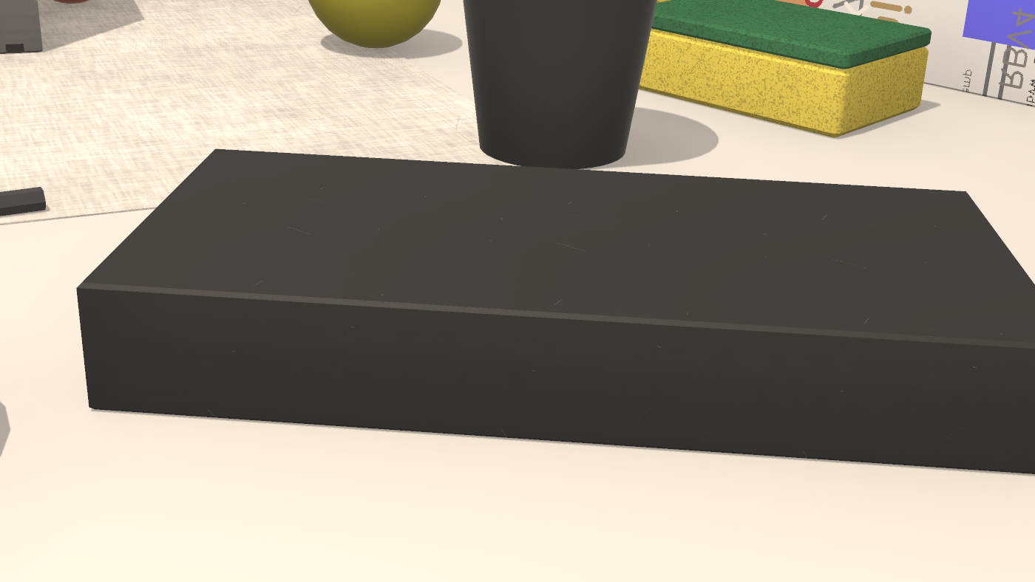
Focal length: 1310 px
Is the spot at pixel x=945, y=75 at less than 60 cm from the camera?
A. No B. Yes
B. Yes
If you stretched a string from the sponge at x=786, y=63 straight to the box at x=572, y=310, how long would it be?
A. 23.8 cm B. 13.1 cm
A. 23.8 cm
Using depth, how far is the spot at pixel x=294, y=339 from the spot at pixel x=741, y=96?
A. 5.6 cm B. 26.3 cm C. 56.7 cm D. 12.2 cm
B. 26.3 cm
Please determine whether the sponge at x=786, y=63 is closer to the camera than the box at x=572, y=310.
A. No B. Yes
A. No
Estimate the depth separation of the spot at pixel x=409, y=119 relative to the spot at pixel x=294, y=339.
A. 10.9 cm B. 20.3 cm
B. 20.3 cm
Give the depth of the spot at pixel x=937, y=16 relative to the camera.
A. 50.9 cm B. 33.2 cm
A. 50.9 cm
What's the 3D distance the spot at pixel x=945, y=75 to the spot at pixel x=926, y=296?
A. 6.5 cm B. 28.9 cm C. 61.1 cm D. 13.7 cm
B. 28.9 cm
